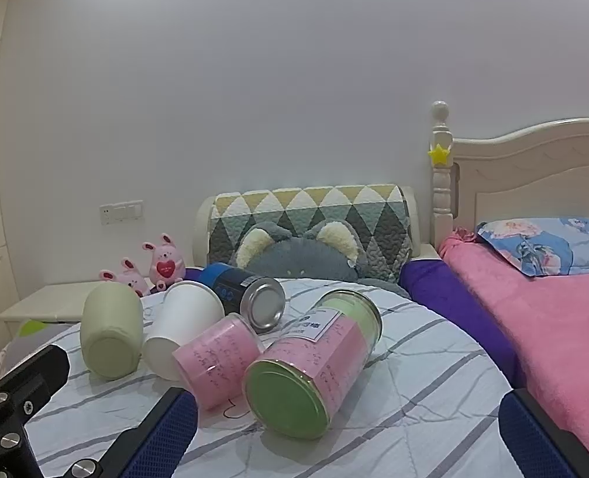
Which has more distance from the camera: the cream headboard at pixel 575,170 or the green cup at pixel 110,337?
the cream headboard

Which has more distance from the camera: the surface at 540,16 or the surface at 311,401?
the surface at 540,16

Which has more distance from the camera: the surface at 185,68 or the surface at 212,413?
the surface at 185,68

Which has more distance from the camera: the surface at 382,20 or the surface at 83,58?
the surface at 83,58

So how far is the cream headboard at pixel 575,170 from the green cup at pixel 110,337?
around 1.536 m

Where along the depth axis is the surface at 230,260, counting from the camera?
around 1.145 m

